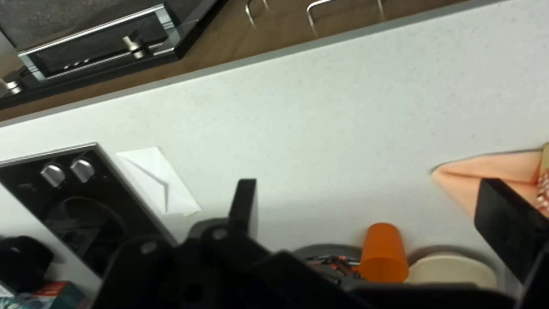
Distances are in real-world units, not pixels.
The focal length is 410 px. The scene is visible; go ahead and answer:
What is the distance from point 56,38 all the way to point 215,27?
450 millimetres

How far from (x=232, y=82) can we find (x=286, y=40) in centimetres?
10.8

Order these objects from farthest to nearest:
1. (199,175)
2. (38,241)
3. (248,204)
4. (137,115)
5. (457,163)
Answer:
(38,241)
(199,175)
(137,115)
(457,163)
(248,204)

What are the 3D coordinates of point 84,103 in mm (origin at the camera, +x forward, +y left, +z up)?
(693, 319, 86)

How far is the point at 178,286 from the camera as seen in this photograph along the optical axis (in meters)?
0.114

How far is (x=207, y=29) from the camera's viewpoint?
0.843 m

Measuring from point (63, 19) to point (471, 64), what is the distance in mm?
1715

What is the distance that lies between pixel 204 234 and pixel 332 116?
1.585 ft

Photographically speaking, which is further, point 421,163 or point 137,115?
point 137,115

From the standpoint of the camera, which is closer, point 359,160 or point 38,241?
point 359,160

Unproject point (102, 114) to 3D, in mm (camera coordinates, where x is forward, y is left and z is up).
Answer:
(681, 285, 66)

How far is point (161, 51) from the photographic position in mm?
760

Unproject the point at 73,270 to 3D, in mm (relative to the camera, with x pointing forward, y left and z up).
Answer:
(1070, 515, -296)

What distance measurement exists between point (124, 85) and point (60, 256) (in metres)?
0.536

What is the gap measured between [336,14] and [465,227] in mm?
410

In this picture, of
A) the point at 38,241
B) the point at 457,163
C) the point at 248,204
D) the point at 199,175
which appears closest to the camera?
the point at 248,204

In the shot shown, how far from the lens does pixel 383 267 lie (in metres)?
0.680

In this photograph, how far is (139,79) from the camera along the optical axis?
2.450 feet

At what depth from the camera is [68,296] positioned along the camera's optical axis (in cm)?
110.9

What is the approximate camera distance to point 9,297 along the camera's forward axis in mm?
1124

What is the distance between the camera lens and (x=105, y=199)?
82.0 cm

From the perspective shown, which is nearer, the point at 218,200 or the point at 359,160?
the point at 359,160

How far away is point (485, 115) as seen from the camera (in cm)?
53.2
